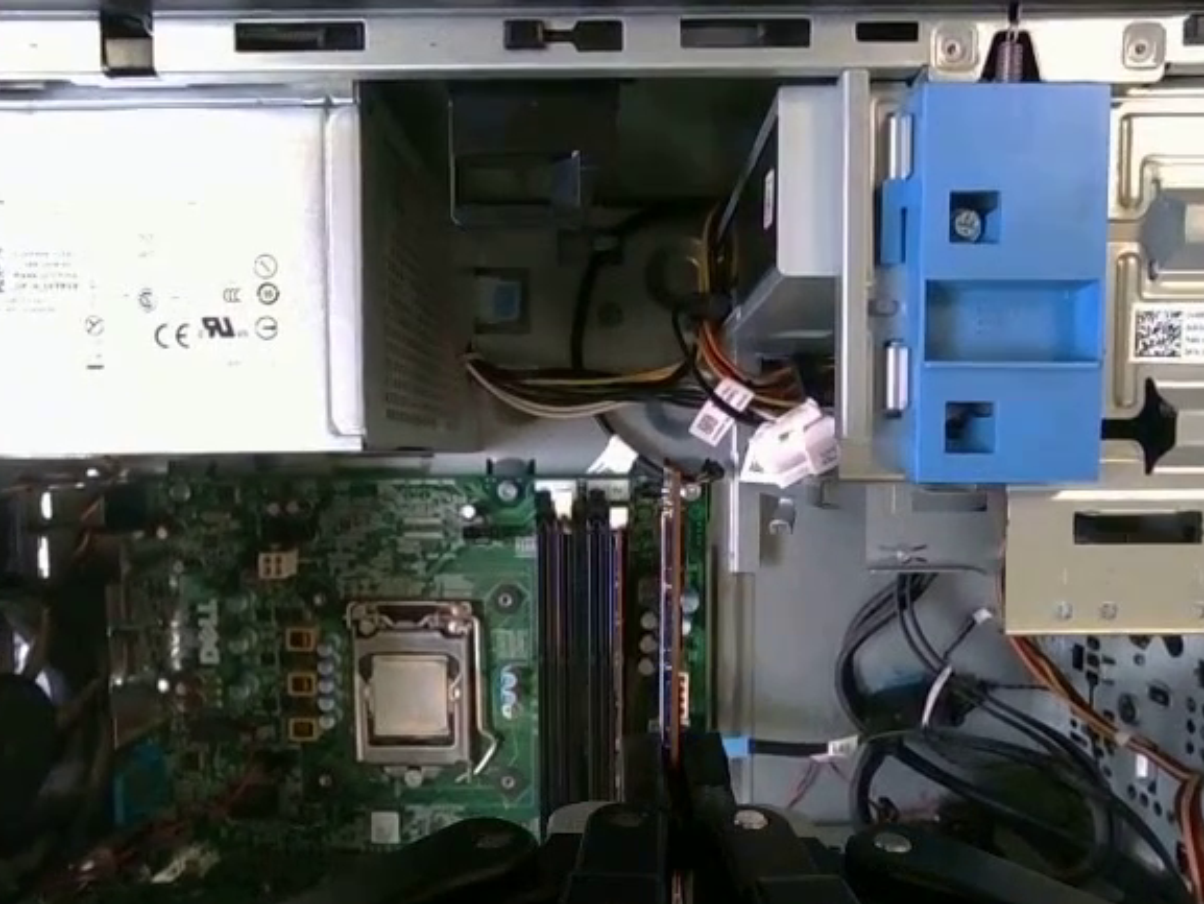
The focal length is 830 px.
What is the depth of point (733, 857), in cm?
10.6
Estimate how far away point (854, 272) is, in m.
0.174
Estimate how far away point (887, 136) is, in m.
0.174
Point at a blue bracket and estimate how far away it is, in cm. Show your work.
Pixel: (992, 239)
Opposite edges: (991, 484), (996, 85)
Span in pixels = sqrt((996 - 991)**2 + (484 - 85)**2) = 399 px
Real span ~ 8.1 cm
Depth = focal length * real span / span in pixels = 830 * 8.1 / 399 = 16.8 cm
